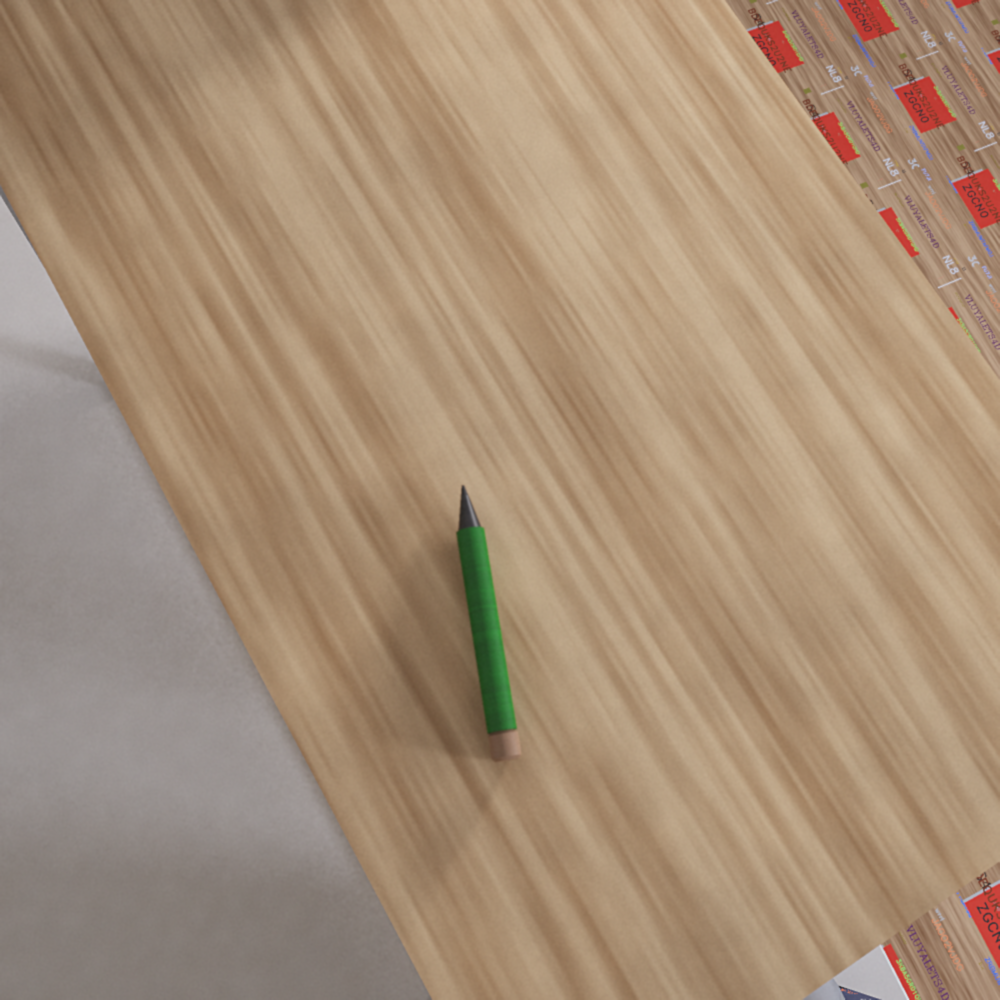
[request] For the pen seen at (486, 635) and point (744, 86), whose distance to the camera is larger?
[reply] I think point (744, 86).
[request] How far is it from point (183, 526) over to the pen seen at (486, 635)? No need to be exact.
[reply] Estimated: 0.10 metres.
[request] I want to know how far point (597, 770) is from the camera. No need to be exact.
[reply] The depth is 0.34 metres.
[request] Is point (248, 469) more than 0.17 metres from where the picture was taken?
[reply] yep
[request] nearer the camera? point (345, 791) or point (394, 216)
[reply] That would be point (345, 791).
[request] So how far away from us is point (529, 498) in this picture? No need to be exact.
[reply] 0.37 metres.
[request] Estimate how far from the lens point (183, 526) is. No need to be exact.
[reply] Close to 0.35 metres.
